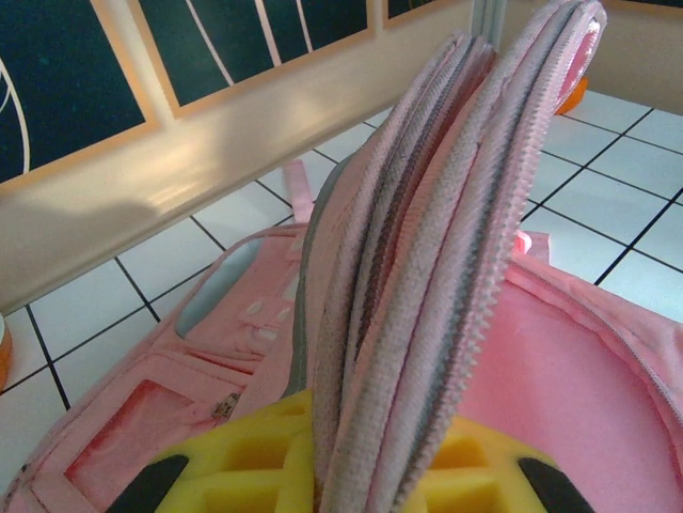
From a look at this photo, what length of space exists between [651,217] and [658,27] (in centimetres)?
33.8

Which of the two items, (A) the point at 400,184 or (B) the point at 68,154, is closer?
(A) the point at 400,184

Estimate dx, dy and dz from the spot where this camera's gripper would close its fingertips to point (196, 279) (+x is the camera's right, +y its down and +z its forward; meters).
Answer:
(-0.155, -0.012, 0.361)

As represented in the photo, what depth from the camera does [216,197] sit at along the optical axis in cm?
55.6

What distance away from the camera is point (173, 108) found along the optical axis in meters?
0.49

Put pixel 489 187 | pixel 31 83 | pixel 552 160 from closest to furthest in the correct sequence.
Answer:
pixel 489 187
pixel 31 83
pixel 552 160

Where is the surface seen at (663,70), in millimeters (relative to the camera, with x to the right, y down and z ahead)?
(474, -276, 612)

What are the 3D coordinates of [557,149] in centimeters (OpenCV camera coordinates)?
(28.9, -14.5, 55.6)

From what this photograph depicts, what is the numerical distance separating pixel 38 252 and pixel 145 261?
114 millimetres

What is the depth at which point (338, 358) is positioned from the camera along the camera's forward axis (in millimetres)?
64

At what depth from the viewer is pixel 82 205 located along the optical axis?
474mm

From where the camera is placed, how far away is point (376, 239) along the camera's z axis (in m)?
0.07

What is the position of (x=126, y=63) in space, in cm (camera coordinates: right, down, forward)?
(-22.4, -20.5, 44.0)

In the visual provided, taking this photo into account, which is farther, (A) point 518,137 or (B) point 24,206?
(B) point 24,206

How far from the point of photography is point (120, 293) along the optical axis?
45.4 cm

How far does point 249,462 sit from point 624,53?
806 mm

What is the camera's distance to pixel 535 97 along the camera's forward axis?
6.2cm

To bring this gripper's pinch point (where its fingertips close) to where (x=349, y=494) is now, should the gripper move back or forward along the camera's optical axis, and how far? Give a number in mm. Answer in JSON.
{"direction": "back", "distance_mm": 42}

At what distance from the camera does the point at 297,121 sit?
612mm

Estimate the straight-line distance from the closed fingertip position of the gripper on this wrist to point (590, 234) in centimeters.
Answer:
44.2

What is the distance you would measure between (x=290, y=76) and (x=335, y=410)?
582mm

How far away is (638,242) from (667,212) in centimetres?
6.6

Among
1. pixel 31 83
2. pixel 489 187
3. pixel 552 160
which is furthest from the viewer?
pixel 552 160

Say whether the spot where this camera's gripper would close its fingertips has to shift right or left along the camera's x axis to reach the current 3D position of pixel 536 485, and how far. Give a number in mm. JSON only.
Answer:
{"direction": "right", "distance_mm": 26}

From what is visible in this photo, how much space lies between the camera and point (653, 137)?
0.55 meters

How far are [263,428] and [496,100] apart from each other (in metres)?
0.07

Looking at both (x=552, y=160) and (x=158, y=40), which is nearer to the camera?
(x=158, y=40)
